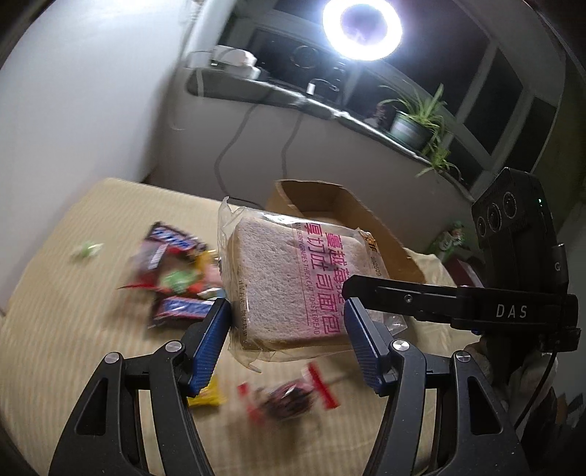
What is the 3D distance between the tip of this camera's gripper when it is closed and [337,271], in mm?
34

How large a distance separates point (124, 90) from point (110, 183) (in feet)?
0.615

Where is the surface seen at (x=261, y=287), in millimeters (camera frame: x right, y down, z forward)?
(-13, 21, 108)

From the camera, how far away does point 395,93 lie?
42.04 inches

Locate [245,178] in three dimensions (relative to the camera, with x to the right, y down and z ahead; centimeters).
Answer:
(-12.7, -19.5, 64.3)

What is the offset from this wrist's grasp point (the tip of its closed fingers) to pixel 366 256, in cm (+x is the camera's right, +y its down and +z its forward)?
(5.5, -2.6, 2.2)

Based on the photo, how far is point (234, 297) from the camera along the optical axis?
0.107m

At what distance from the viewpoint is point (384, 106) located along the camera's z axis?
1079 millimetres

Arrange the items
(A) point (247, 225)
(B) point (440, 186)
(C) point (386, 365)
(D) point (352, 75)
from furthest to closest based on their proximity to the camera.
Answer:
(D) point (352, 75), (B) point (440, 186), (A) point (247, 225), (C) point (386, 365)

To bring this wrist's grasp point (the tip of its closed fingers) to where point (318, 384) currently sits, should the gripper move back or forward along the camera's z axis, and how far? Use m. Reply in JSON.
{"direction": "forward", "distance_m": 0.045}

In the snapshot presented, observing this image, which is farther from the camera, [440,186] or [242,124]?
[440,186]

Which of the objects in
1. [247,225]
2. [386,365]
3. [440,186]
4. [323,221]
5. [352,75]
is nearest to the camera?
[386,365]

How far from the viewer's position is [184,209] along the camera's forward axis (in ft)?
1.022

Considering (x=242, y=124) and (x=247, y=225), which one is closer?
(x=247, y=225)

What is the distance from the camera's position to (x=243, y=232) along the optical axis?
12.4 centimetres

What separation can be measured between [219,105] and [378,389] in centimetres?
64.0

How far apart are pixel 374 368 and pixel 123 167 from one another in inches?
22.07

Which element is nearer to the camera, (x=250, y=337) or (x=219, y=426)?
(x=250, y=337)

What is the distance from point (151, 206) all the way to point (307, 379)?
30.4 centimetres

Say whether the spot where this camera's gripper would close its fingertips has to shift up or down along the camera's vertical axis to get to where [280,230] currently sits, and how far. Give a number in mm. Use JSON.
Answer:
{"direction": "up", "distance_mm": 43}

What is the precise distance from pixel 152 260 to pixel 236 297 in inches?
5.62

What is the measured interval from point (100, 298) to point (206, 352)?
18.3cm

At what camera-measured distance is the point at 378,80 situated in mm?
1023

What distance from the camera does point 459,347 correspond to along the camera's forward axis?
303mm

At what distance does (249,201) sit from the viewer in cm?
69.6

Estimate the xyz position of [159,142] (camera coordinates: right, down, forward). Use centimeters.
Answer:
(-38.0, -29.8, 53.4)

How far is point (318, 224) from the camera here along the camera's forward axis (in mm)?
146
